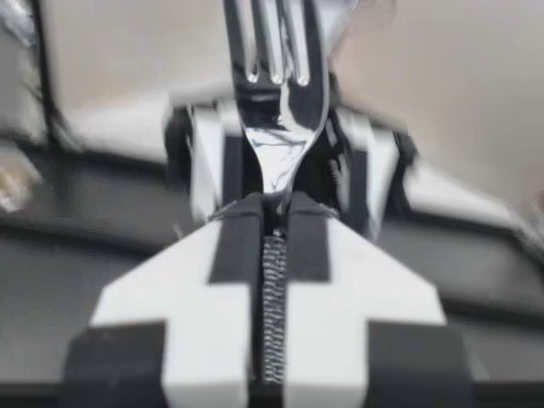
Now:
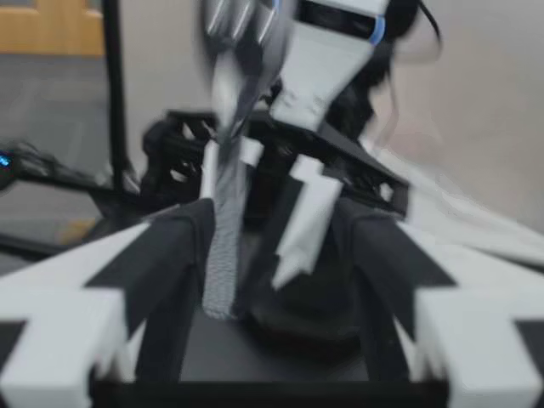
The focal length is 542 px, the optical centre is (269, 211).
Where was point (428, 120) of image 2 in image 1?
[361, 84]
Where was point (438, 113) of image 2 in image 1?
[370, 78]
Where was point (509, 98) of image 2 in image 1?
[435, 66]
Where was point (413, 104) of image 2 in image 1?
[347, 69]
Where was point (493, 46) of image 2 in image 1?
[422, 17]
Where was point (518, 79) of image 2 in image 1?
[443, 49]
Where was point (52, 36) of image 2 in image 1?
out of view
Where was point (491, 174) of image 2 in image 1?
[417, 136]
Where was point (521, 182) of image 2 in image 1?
[443, 143]
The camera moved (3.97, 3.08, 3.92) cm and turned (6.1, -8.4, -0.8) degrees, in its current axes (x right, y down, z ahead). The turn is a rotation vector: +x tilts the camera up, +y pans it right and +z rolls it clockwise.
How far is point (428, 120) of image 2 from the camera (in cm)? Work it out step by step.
In image 1: (361, 84)
Lens distortion: small
With the camera's turn undone = (361, 84) rotated by (-6.1, 8.4, 0.8) degrees = (444, 142)
Disparity in y = 142 - 120 = 22 px
Pixels from centre = 142 - 211 = -69 px
Depth = (focal length * move down - pixels from centre * move ahead) / disparity = (542 * 3.08 - (-69) * 3.92) / 22 = (1669.36 - (-270.48)) / 22 = 1939.84 / 22 = 88.2 cm
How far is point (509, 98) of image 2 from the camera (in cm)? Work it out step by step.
In image 1: (435, 66)
Lens distortion: small
With the camera's turn undone = (435, 66) rotated by (-6.1, 8.4, 0.8) degrees = (523, 123)
Disparity in y = 123 - 98 = 25 px
Pixels from centre = 123 - 211 = -88 px
Depth = (focal length * move down - pixels from centre * move ahead) / disparity = (542 * 3.08 - (-88) * 3.92) / 25 = (1669.36 - (-344.96)) / 25 = 2014.32 / 25 = 80.6 cm
